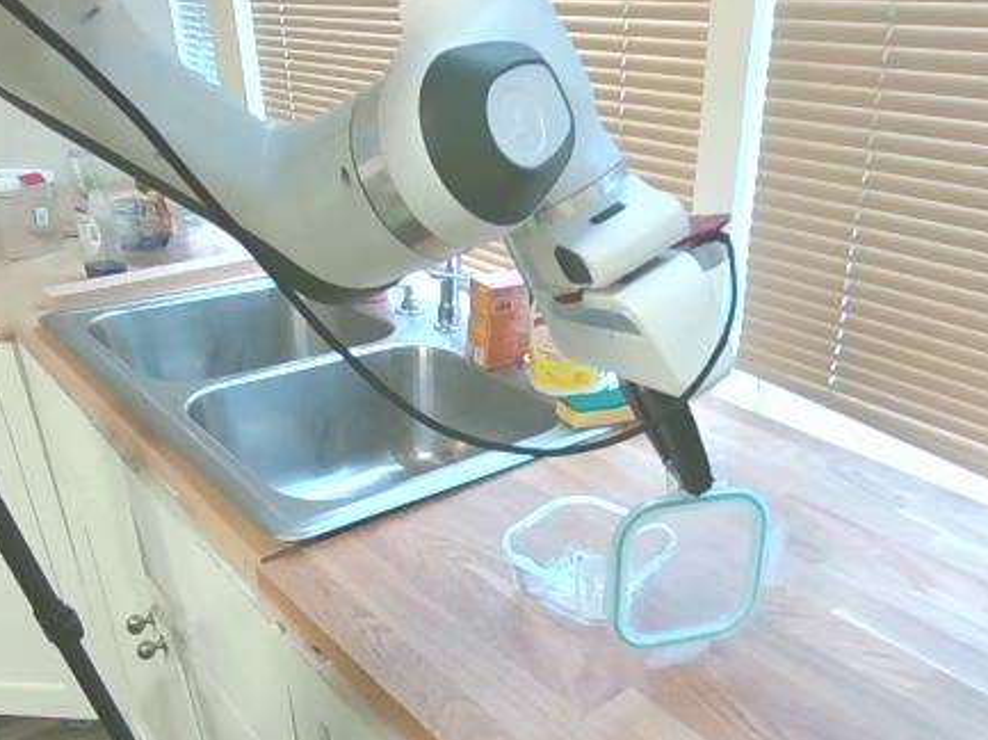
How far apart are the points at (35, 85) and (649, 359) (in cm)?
32.5
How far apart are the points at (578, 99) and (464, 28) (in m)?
0.079
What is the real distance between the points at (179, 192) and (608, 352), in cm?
26.8
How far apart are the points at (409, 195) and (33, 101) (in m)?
0.161
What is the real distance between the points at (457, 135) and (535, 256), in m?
0.123
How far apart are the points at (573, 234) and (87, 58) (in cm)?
24.9
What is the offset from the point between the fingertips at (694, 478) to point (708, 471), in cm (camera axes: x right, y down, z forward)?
0.8, -0.5, -0.8
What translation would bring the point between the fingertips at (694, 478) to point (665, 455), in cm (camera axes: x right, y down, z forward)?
-2.2, -1.6, -0.8
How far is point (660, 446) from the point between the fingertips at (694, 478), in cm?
3.5
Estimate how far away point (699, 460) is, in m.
0.623
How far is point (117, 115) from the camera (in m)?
0.397
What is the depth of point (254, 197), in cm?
46.7
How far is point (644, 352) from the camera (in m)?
0.529
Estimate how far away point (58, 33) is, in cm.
32.5
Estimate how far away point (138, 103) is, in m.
0.404
